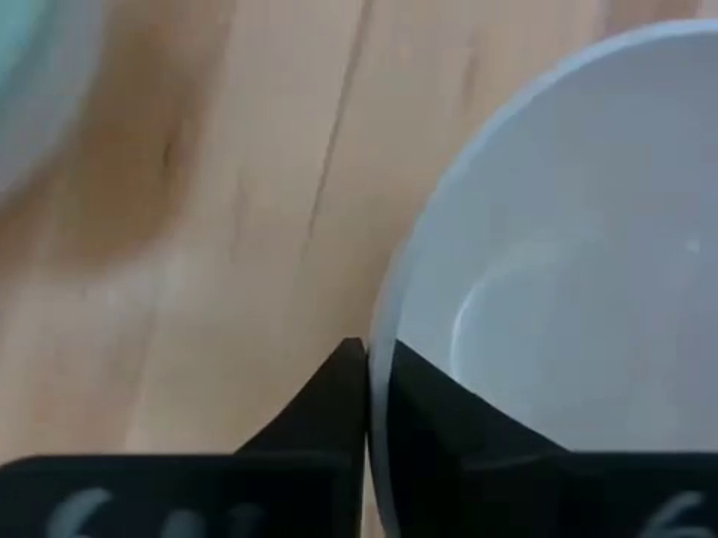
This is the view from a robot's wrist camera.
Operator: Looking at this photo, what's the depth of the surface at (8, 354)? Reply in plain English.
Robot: The z-distance from the camera to the surface at (8, 354) is 0.148 m.
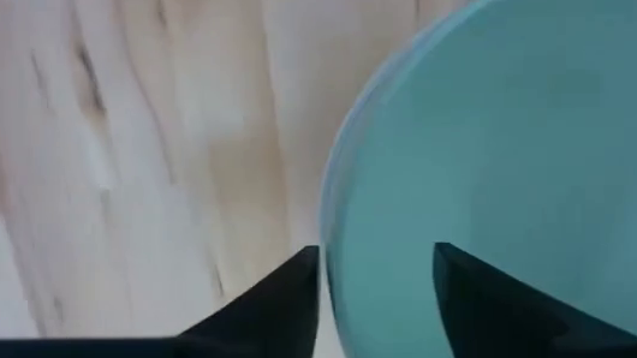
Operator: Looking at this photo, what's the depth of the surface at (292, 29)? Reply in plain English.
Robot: The z-distance from the camera to the surface at (292, 29) is 0.183 m.
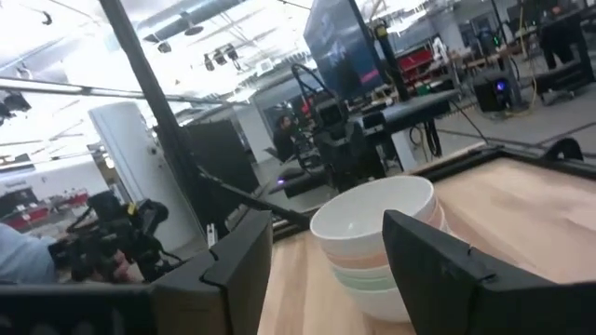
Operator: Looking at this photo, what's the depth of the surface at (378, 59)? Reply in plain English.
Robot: The z-distance from the camera to the surface at (378, 59) is 0.971 m.
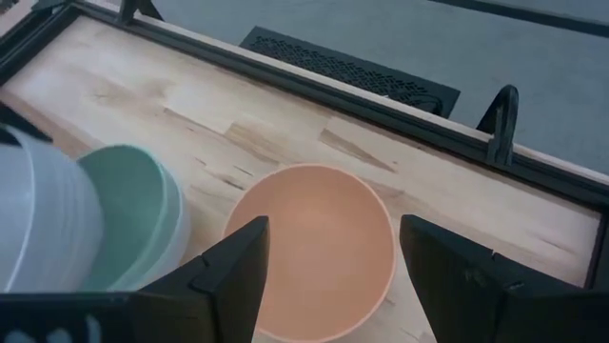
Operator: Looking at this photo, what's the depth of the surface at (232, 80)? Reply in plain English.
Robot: The z-distance from the camera to the surface at (232, 80) is 0.453 m.
